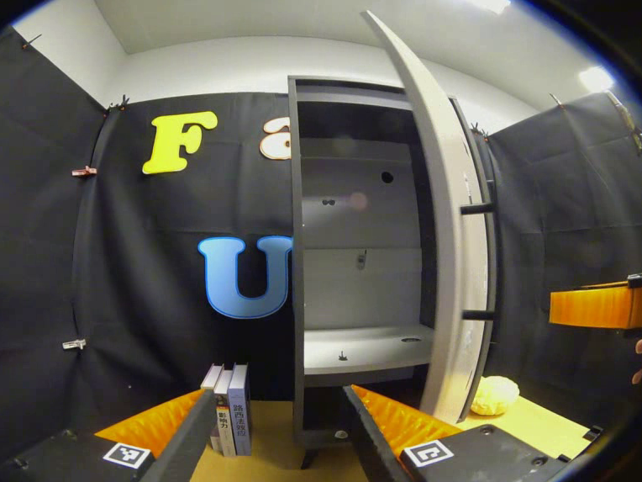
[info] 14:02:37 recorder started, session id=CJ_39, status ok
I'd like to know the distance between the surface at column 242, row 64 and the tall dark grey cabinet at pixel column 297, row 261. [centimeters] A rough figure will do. 122 cm.
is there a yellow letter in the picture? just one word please yes
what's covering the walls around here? the walls are draped with black fabric, with white wall showing above it.
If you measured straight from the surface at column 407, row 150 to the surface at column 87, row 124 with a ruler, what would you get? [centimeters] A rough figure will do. 121 cm.
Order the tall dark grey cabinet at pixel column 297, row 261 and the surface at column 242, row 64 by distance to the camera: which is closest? The tall dark grey cabinet at pixel column 297, row 261.
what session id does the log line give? it's CJ_39
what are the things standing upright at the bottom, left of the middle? they're a few books standing side by side.
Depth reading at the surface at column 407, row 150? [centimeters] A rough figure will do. 79 cm.
